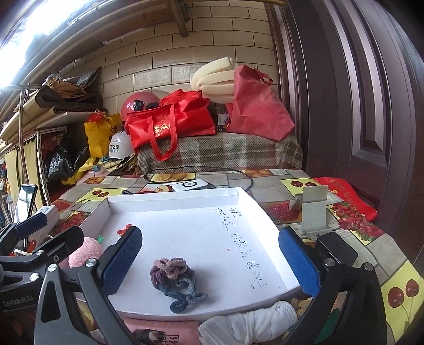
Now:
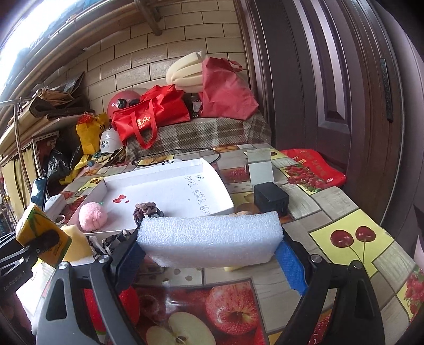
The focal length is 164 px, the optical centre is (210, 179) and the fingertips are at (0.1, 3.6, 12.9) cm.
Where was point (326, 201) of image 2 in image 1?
[381, 253]
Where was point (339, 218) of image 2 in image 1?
[393, 273]
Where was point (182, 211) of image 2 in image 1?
[222, 270]
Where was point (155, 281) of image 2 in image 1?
out of view
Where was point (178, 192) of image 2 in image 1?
[211, 236]
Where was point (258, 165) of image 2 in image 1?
[312, 206]
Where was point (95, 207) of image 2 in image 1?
[92, 249]
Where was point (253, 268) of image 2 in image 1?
out of view
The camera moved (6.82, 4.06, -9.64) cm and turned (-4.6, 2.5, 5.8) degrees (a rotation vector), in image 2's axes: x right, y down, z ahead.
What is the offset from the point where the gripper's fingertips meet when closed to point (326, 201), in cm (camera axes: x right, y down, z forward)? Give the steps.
Same point in image 1: (381, 253)
Lens distortion: too large to triangulate
Depth ~ 24.4 cm
Right of the camera ~ 21.3 cm
Down from the camera ~ 3.9 cm
From the fingertips = (right, down, depth) - fingertips = (21.3, 3.9, 24.4) - (0.1, 3.6, 12.9) = (21.2, 0.3, 11.5) cm
Is that point where the fingertips would close? no
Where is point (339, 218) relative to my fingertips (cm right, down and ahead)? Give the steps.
Same point in image 1: (393, 273)
Lens distortion: too large to triangulate
Depth ~ 20.0 cm
Right of the camera ~ 21.3 cm
Down from the camera ~ 6.4 cm
From the fingertips = (right, down, depth) - fingertips = (21.3, 6.4, 20.0) - (0.1, 3.6, 12.9) = (21.2, 2.8, 7.1) cm
Is that point where the fingertips would close? no
